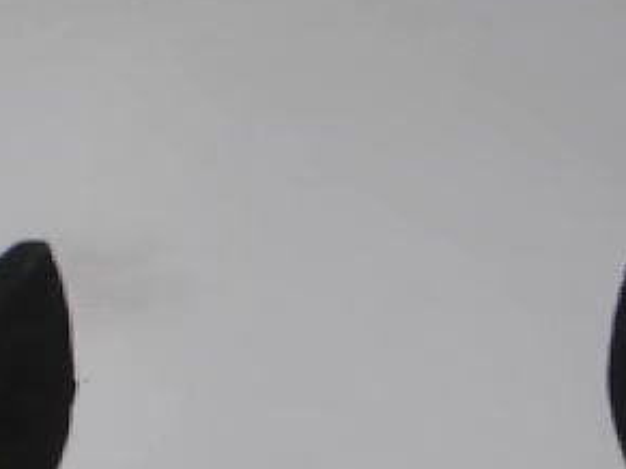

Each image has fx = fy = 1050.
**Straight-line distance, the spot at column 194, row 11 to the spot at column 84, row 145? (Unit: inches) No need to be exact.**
3 inches

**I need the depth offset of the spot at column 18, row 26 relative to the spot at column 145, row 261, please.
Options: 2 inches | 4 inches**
2 inches

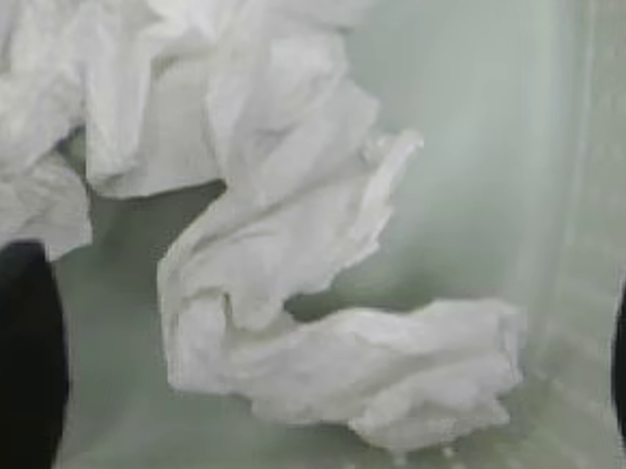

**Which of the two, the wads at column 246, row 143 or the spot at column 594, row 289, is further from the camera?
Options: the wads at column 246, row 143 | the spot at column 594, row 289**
the spot at column 594, row 289

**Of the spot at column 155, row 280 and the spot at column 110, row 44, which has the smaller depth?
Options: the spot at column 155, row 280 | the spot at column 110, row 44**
the spot at column 110, row 44

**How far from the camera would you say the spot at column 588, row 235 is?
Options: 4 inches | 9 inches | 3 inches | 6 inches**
9 inches

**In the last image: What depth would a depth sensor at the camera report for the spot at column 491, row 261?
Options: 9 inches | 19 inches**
9 inches

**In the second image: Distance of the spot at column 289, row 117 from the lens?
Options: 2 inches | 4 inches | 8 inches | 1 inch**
8 inches

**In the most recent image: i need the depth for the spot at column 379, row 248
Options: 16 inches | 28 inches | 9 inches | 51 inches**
9 inches

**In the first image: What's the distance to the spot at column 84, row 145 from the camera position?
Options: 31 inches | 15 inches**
15 inches

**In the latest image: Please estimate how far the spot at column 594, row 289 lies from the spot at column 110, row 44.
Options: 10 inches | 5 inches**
5 inches

